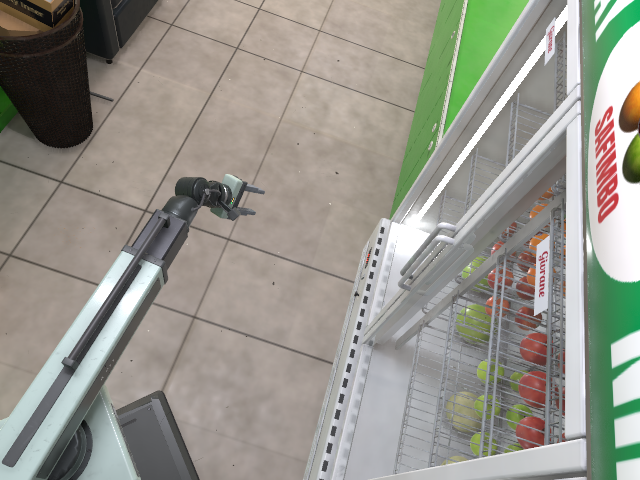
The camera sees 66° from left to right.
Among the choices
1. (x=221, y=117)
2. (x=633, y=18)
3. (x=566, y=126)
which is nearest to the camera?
(x=633, y=18)

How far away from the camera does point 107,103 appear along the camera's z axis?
2.791 meters

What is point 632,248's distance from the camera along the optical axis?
521 millimetres

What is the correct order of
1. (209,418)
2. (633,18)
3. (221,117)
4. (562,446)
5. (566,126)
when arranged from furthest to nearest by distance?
(221,117) → (209,418) → (566,126) → (633,18) → (562,446)

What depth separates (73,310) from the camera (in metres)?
2.210

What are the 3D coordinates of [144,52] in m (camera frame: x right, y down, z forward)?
(-1.085, -1.160, 3.031)

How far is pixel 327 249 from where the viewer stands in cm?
262.4

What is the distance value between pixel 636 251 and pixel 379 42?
333.7 centimetres

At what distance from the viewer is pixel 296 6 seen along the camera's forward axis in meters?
3.532

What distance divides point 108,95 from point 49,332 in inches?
55.46

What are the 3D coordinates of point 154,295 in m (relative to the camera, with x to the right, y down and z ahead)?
(-0.358, 0.120, 1.061)

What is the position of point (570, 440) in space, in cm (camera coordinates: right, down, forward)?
(28.7, 23.0, 56.2)

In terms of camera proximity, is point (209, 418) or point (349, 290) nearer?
point (209, 418)

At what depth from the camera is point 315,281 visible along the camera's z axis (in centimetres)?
251.9

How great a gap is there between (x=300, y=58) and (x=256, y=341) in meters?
1.961

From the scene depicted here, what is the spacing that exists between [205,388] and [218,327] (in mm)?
283

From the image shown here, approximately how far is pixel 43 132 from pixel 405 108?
213.7 centimetres

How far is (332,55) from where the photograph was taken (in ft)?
11.026

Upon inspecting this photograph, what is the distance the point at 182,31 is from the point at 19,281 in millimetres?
1877

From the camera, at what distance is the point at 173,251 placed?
3.598ft

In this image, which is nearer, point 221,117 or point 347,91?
point 221,117

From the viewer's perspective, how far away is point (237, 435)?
6.885ft

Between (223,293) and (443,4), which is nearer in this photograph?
(223,293)
